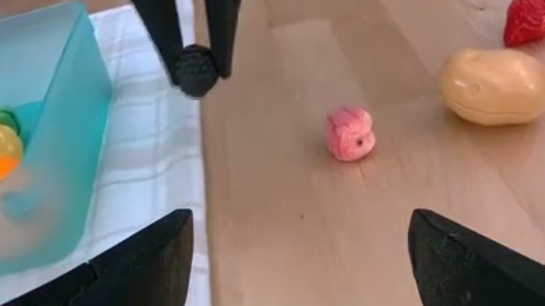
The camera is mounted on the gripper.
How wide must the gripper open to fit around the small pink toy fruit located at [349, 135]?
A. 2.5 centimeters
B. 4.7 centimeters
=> A.
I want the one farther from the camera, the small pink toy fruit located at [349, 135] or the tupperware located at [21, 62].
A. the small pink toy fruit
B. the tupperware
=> B.
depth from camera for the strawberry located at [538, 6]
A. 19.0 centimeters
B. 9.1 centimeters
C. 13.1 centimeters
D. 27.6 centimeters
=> D.
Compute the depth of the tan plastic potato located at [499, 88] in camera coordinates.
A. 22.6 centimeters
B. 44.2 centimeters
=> A.
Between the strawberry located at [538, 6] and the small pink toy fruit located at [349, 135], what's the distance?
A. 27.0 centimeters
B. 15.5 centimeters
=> B.
